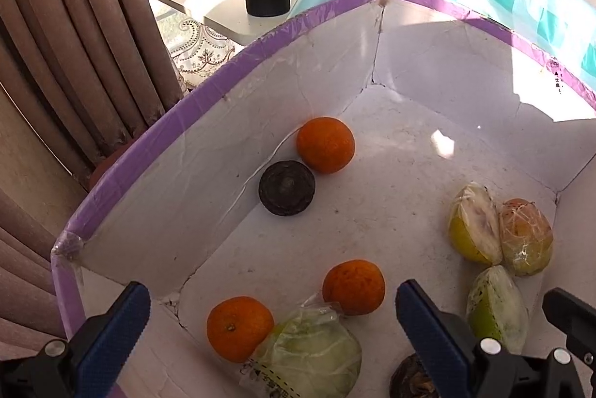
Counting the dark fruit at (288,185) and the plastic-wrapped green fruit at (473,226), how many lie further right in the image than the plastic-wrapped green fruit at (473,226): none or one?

None.

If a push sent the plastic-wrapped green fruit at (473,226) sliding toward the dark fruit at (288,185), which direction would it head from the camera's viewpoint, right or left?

Left.

